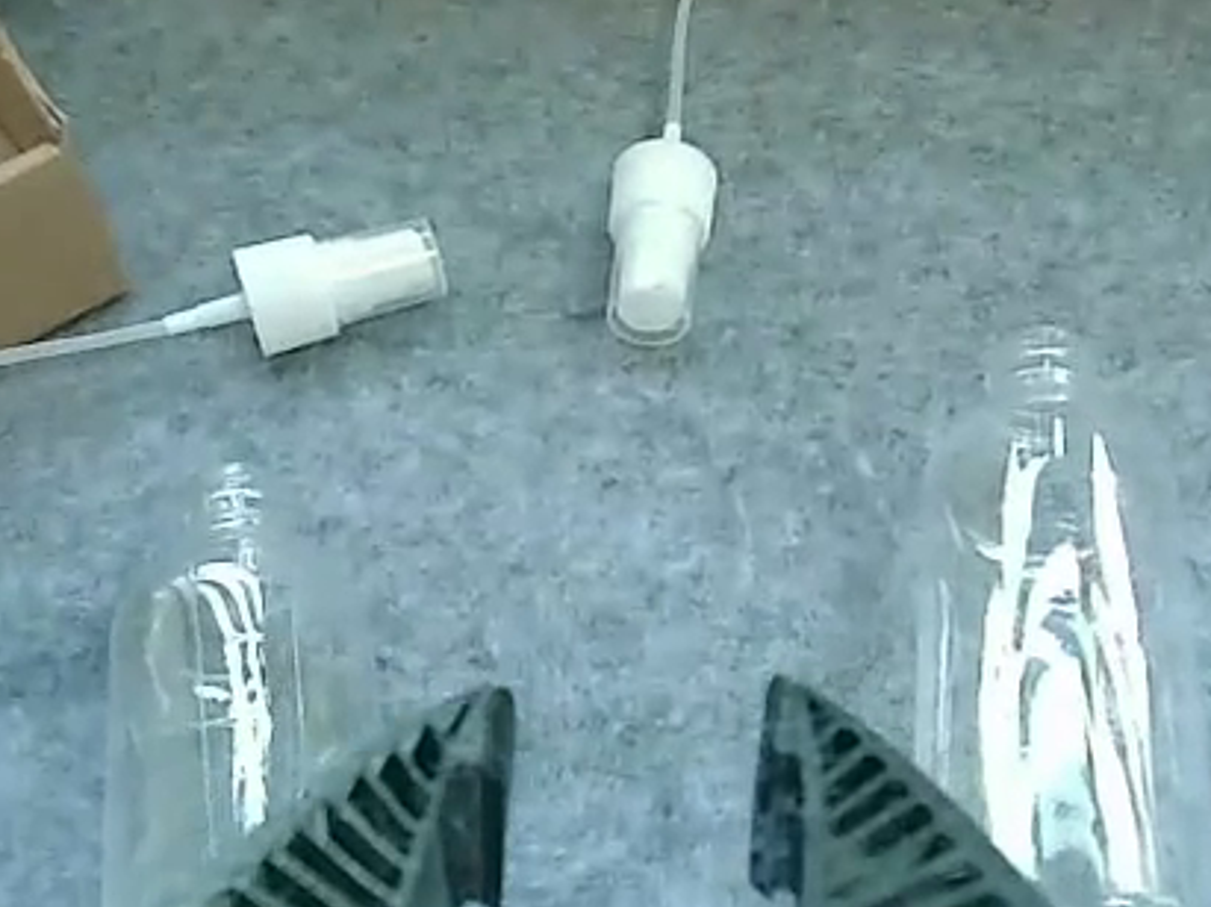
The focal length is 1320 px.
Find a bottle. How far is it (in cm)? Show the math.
Position in the image: (1059, 711)
Opposite edges: (918, 652), (1191, 624)
Size in pixels = √((1191 − 918)² + (652 − 624)²) = 274 px
Actual size ≈ 4.7 cm
Distance from the camera = focal length × actual size / size in pixels = 1320 × 4.7 / 274 = 22.6 cm
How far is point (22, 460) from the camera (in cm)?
26.9
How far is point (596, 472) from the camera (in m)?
0.257
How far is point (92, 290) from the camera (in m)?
0.285
